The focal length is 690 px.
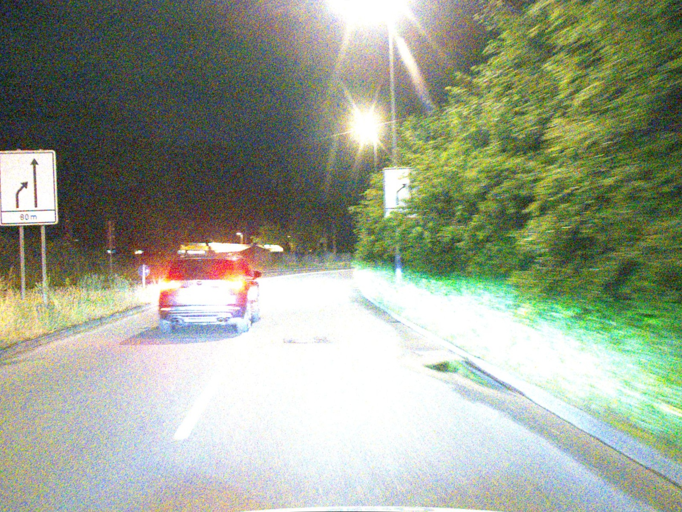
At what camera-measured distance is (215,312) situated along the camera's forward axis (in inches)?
506

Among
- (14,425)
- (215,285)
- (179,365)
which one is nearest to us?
(14,425)

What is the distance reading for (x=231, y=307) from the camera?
1299 cm

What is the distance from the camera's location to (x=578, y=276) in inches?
379

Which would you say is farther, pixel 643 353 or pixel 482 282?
pixel 482 282

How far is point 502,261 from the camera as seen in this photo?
45.0 ft

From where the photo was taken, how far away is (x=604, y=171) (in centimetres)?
964

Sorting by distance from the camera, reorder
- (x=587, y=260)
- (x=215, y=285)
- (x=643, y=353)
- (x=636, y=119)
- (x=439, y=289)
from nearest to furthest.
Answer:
(x=643, y=353) < (x=636, y=119) < (x=587, y=260) < (x=215, y=285) < (x=439, y=289)

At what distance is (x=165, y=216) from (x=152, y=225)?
1028 cm

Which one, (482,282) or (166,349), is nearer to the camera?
(166,349)

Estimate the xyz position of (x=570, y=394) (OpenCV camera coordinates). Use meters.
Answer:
(2.26, 1.30, 6.76)

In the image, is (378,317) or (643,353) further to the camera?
(378,317)

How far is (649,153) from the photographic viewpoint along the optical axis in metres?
9.20

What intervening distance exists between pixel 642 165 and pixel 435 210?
9172 mm

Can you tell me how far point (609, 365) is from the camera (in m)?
6.93

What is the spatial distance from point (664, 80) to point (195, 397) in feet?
20.8

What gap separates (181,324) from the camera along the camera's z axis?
12.9 metres

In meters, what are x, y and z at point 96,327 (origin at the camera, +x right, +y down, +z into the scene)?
(-5.55, 1.53, 15.68)

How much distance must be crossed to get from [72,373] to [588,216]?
7.54 metres

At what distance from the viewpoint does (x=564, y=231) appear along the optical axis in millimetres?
9444

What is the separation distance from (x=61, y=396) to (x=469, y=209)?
421 inches

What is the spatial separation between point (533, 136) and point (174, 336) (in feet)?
26.0

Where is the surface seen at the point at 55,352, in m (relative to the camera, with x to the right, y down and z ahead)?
(-4.79, 1.54, 11.57)
